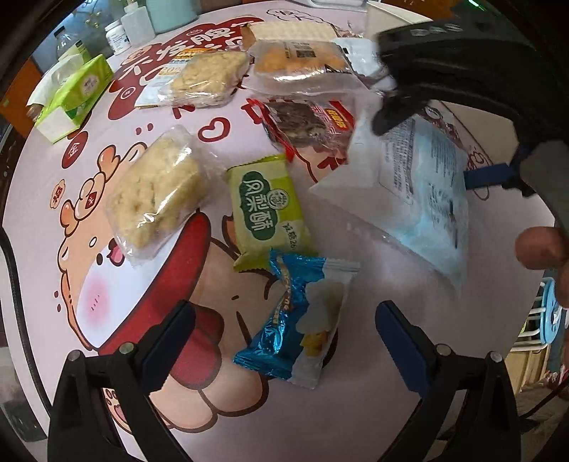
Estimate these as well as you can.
> Tell me how far into the scene pixel (151, 169) sits, measured from the camera. Use meters. A rough figure will do.
0.12
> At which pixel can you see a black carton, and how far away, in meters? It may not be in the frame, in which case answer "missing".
missing
> What's the depth to the blue snack packet (meters)? A rough figure will do. It may not be in the frame, in which case answer "missing".
0.10
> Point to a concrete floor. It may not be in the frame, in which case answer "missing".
missing
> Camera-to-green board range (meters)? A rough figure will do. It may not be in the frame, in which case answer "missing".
missing
